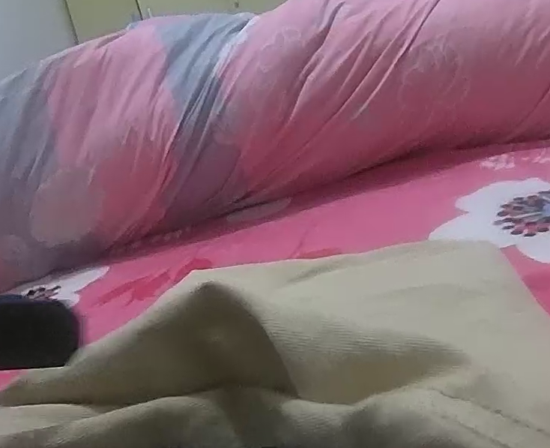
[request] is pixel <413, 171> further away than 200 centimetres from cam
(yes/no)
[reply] no
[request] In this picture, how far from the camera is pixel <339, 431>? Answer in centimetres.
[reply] Its depth is about 11.5 centimetres.
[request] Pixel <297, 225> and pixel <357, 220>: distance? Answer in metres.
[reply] I get 0.081 metres.
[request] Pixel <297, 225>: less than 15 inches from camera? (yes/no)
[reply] no
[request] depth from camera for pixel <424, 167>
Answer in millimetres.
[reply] Depth: 717 millimetres.
